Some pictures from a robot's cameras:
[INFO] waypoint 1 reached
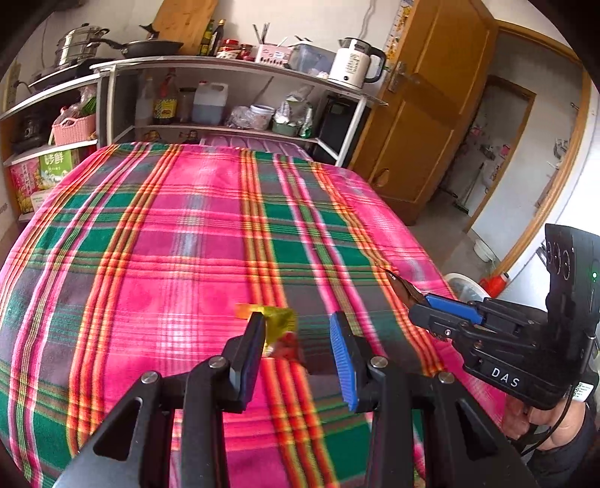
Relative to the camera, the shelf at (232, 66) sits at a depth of 614 mm.
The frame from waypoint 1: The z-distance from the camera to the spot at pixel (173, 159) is 324 mm.
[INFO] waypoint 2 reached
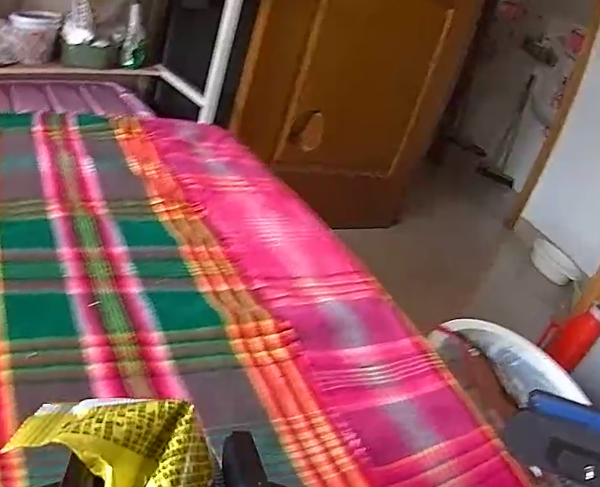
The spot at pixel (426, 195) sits 2380 mm from the camera.
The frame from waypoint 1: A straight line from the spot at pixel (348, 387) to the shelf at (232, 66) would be 964 mm long.
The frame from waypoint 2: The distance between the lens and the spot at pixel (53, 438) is 91 mm.
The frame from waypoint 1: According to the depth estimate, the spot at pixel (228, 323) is 161 mm from the camera.
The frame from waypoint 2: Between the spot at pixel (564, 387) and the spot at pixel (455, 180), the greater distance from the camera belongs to the spot at pixel (455, 180).
